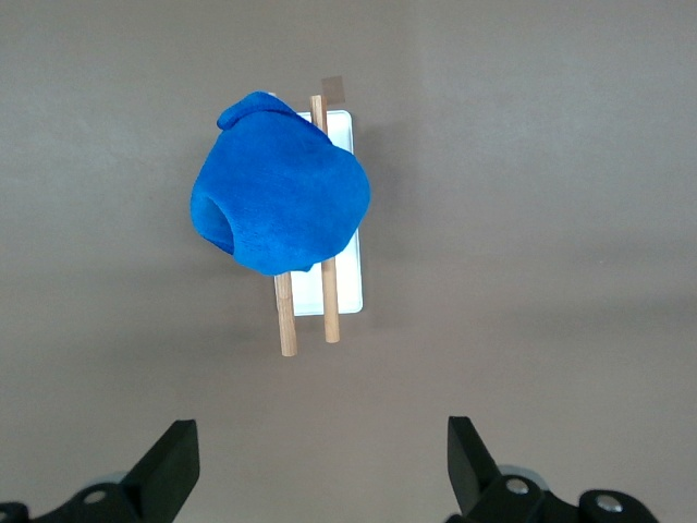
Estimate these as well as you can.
line length the towel at (278, 201) to the rack at (286, 321)	12.4 cm
nearest to cam (the rack at (286, 321)|the towel at (278, 201))	the towel
measured depth of the spot at pixel (499, 446)	56.5 cm
which farther the spot at pixel (664, 68) or the spot at pixel (256, 130)	the spot at pixel (664, 68)
the spot at pixel (552, 64) depth (from camera)	47.7 cm
distance camera to the spot at pixel (157, 365)	54.4 cm
distance from the spot at pixel (499, 446) to the spot at pixel (558, 380)	11.8 cm
the spot at pixel (452, 360) z distance from camera	54.2 cm
